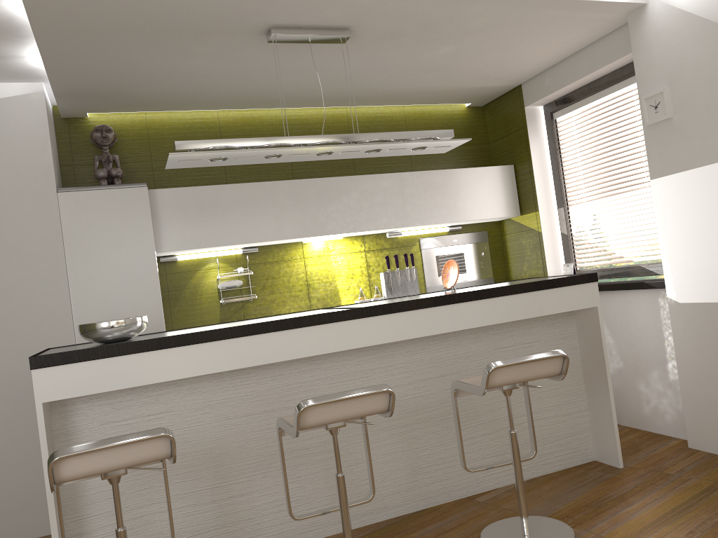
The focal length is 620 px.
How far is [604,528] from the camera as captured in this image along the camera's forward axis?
2.83 meters

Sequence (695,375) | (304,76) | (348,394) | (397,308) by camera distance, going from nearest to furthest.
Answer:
(348,394)
(397,308)
(695,375)
(304,76)

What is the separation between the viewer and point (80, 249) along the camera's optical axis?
389cm

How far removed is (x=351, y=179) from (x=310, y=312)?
64.5 inches

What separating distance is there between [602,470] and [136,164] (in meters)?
3.68

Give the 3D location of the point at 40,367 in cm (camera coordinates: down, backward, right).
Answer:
(41, -256, -131)

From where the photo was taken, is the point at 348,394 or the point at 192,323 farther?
the point at 192,323

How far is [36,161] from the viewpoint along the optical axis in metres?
3.83

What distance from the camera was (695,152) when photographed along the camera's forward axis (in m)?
3.49

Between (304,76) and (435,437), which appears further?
(304,76)

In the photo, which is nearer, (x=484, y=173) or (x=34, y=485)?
(x=34, y=485)

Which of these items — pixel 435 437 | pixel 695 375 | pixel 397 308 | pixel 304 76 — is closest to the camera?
pixel 397 308

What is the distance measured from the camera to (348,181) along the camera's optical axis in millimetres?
4691

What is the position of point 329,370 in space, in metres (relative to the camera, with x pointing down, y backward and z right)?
(0.52, -3.22, -0.15)

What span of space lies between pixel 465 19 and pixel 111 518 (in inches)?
125

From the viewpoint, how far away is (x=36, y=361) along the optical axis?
2.56 m

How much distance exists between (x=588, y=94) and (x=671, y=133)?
107 centimetres

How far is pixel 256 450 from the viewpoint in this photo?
3059 mm

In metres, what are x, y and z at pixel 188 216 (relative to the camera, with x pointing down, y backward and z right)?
(-0.36, -4.26, -1.17)

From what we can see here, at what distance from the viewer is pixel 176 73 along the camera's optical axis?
3.78 m

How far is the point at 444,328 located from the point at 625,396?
1.91 m

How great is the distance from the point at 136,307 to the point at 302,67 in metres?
1.87

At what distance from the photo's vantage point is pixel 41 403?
256 cm
